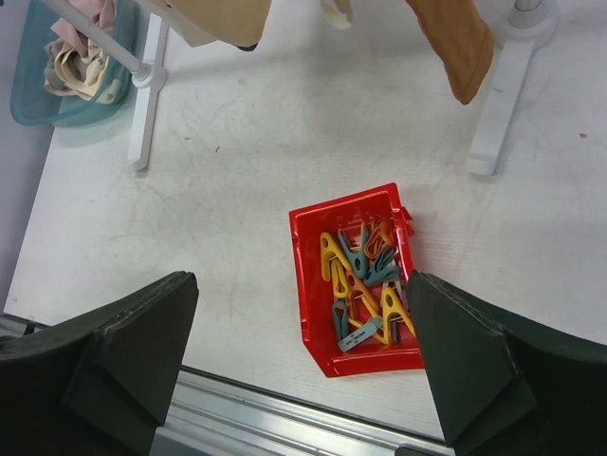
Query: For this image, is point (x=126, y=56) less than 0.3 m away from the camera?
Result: no
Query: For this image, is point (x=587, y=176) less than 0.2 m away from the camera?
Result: no
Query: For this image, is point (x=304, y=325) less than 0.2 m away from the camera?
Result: no
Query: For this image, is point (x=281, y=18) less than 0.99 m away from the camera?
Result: yes
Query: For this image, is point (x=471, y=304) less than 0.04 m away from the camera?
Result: no
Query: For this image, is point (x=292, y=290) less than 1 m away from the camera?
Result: yes
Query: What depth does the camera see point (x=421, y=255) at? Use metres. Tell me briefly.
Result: Somewhere near 0.419 m.
